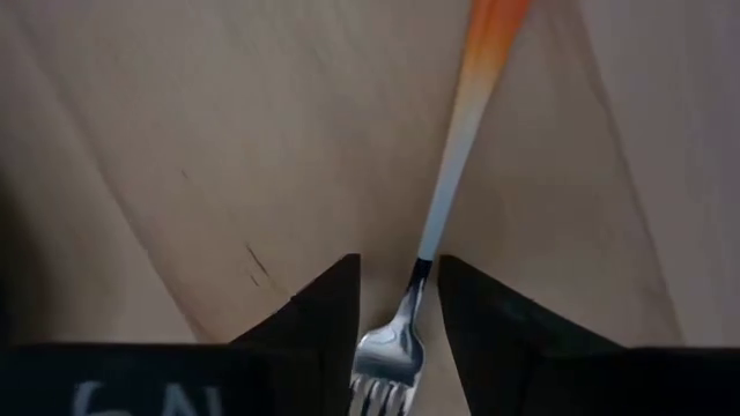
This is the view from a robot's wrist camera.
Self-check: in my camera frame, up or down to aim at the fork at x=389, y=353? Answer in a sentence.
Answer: In the wrist camera frame, the gripper points at the fork at x=389, y=353 by going down.
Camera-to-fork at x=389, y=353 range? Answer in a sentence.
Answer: The picture puts the fork at x=389, y=353 at a depth of 117mm.
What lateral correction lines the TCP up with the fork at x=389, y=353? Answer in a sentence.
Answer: For the fingers to line up with the fork at x=389, y=353, the hand should shift 5mm left.
